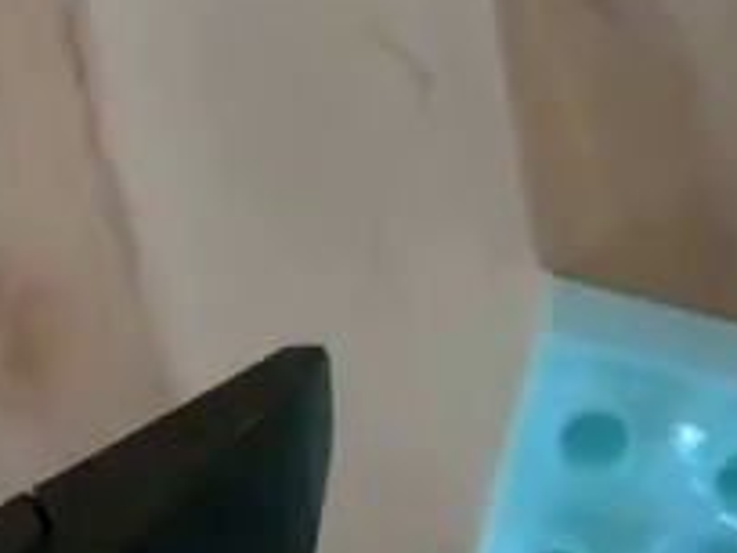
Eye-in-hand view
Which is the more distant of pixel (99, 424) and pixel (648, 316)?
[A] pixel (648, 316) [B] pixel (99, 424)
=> B
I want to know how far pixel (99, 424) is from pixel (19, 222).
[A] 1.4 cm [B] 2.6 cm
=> B
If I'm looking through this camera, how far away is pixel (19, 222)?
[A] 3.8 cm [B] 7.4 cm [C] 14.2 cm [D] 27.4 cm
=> C
